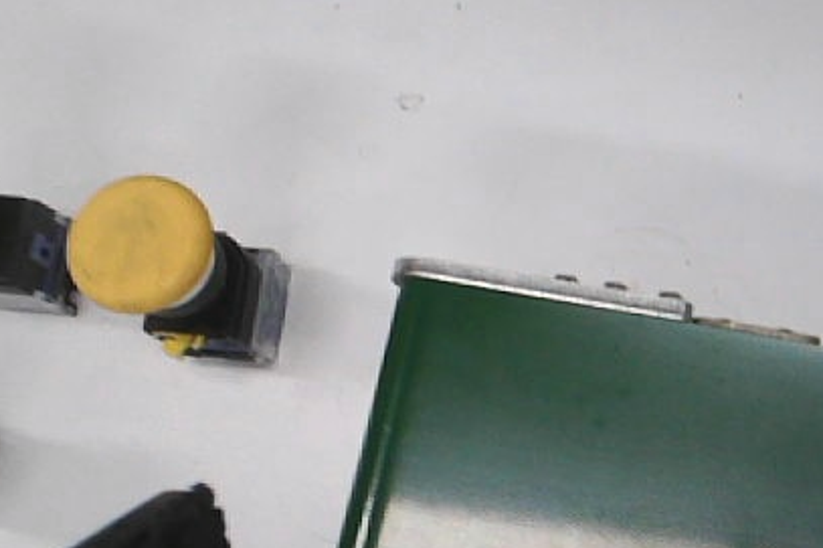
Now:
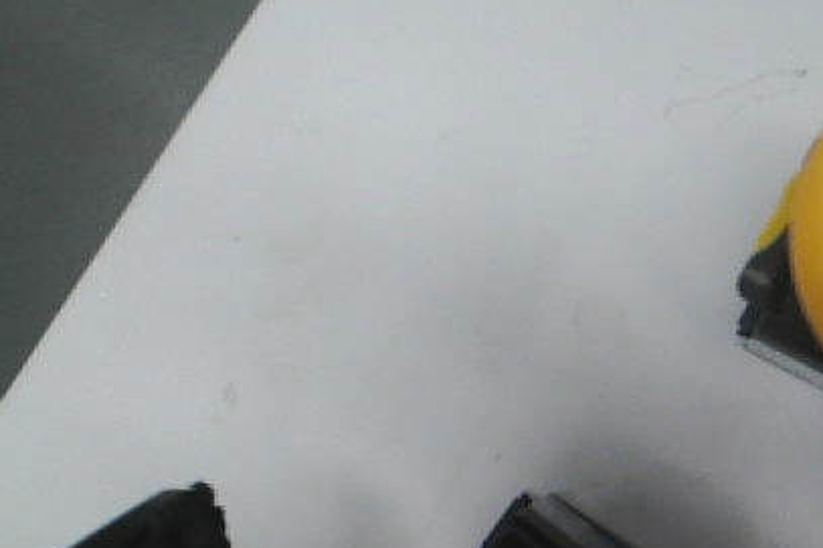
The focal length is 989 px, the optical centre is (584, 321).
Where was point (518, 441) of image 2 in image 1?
out of view
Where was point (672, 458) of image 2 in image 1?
out of view
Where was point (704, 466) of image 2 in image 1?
out of view
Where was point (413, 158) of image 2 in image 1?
out of view
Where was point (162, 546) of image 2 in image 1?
on the gripper
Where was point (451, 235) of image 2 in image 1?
out of view
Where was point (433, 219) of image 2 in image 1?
out of view
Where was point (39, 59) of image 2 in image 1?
out of view
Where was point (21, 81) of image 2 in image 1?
out of view
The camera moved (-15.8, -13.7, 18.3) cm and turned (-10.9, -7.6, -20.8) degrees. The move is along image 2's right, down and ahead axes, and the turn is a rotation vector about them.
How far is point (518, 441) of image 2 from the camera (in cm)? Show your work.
Same point in image 1: out of view, so can't triangulate
Depth by eye ≈ 16.8 cm
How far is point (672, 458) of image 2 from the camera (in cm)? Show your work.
Same point in image 1: out of view, so can't triangulate
Depth by eye ≈ 16.5 cm
